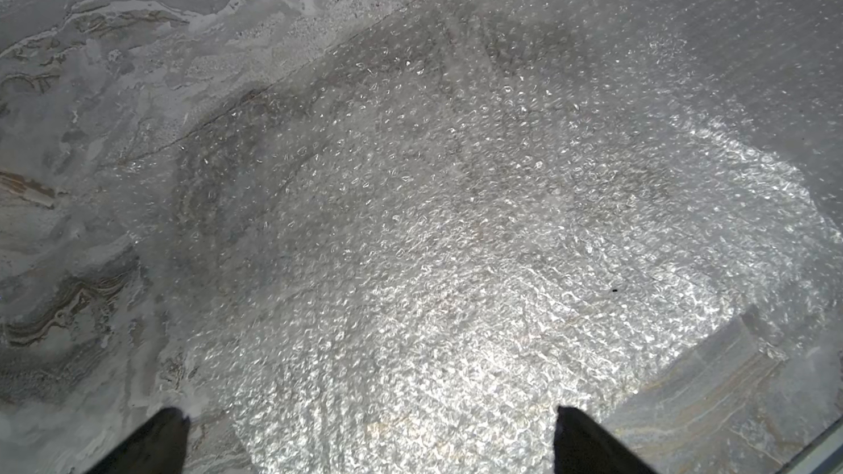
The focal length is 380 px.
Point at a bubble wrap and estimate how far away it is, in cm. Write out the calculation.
Position in the image: (482, 216)
Opposite edges: (232, 414), (688, 58)
Span in pixels = √((688 - 232)² + (414 - 58)²) = 579 px
Physical span ≈ 41.5 cm
Depth = focal length · physical span / span in pixels = 380 · 41.5 / 579 = 27.2 cm
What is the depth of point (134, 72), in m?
0.271
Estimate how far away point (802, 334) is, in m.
0.274
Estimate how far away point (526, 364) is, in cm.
25.7
